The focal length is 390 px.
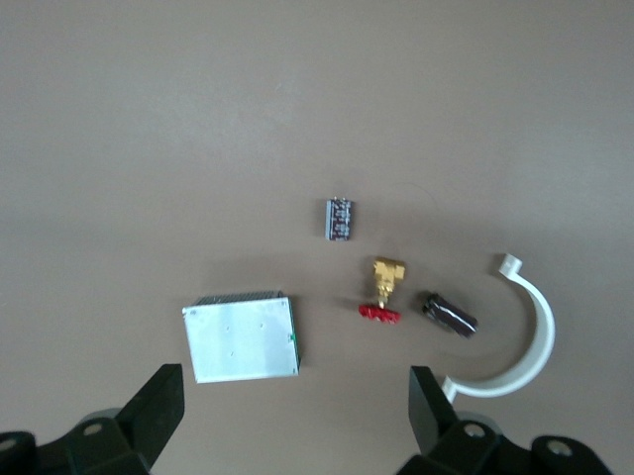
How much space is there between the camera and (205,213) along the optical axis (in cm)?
47.5

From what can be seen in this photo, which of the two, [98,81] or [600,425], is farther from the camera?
[600,425]

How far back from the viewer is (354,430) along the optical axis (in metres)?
0.52

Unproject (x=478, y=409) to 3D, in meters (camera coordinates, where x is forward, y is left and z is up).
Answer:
(0.507, -0.211, -0.223)

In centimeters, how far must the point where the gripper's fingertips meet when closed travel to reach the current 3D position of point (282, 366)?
31.8

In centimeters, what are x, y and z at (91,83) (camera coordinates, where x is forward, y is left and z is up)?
(45.3, 27.2, 18.9)

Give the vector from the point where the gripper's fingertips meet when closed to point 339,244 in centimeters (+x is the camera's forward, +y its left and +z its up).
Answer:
(31.2, -3.4, 5.8)

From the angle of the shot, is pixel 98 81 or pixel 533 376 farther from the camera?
pixel 533 376

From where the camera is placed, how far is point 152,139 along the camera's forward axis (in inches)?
18.19

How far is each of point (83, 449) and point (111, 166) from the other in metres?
0.45

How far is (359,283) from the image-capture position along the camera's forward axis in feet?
1.59

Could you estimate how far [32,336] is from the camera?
1.686ft

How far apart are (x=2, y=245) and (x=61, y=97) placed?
209 mm

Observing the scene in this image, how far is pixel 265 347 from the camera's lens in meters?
0.46

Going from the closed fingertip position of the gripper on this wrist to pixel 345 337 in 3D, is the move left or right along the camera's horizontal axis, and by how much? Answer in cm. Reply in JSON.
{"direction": "right", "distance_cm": 4.3}

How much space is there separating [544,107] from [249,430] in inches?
21.81

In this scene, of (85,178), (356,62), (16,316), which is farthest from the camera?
(16,316)

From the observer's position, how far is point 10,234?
0.49m

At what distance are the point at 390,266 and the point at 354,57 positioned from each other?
24.5 cm

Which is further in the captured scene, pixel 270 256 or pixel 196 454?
pixel 196 454

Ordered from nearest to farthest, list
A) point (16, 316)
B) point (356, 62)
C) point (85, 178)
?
point (356, 62) < point (85, 178) < point (16, 316)

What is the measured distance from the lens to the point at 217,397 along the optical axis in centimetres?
51.9

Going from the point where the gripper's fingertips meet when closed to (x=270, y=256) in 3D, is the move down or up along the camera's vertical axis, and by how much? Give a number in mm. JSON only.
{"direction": "up", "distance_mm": 43}

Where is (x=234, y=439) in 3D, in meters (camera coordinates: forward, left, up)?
(0.530, 0.119, -0.275)

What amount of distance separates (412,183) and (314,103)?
149mm

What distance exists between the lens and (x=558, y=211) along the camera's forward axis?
457 mm

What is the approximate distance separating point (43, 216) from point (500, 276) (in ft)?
1.91
